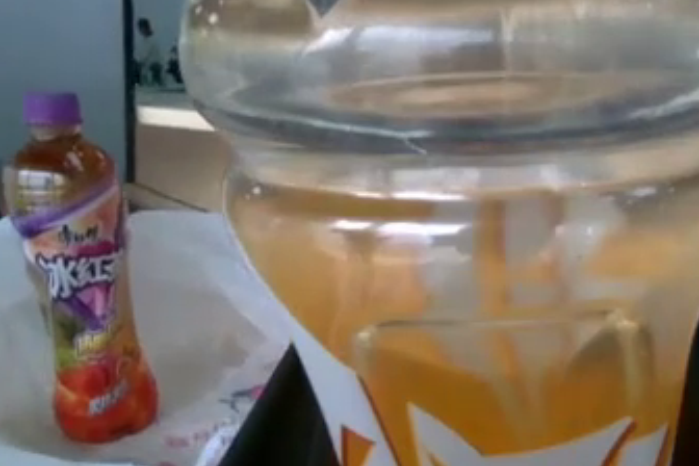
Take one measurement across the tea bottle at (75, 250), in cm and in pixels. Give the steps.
Real size ≈ 21.5 cm
Opposite edges: (39, 94), (120, 438)
Size in the image = sqrt((120 - 39)^2 + (438 - 94)^2) = 353 px
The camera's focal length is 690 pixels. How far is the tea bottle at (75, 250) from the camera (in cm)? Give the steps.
Depth = focal length * real size / size in the image = 690 * 21.5 / 353 = 42.0 cm
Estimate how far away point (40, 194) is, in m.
0.39
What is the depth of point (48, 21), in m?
0.73
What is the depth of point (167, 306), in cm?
51.0
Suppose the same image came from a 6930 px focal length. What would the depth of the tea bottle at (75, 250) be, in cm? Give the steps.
Depth = focal length * real size / size in the image = 6930 * 21.5 / 353 = 422.1 cm
